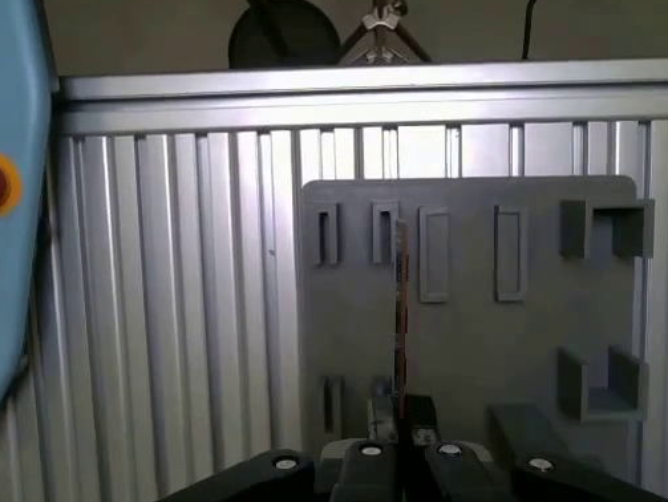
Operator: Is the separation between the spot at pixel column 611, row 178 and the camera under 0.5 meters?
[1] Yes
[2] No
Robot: [1] Yes
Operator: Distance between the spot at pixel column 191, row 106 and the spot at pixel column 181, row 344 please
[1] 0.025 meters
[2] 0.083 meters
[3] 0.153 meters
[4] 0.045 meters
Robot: [3] 0.153 meters
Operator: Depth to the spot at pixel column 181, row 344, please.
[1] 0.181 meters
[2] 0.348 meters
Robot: [2] 0.348 meters
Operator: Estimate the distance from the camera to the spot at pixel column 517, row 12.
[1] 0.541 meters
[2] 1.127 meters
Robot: [2] 1.127 meters
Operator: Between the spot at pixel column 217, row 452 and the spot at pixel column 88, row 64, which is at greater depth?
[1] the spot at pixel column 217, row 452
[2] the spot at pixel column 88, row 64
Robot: [2] the spot at pixel column 88, row 64
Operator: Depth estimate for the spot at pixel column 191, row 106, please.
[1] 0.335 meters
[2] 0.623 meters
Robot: [1] 0.335 meters
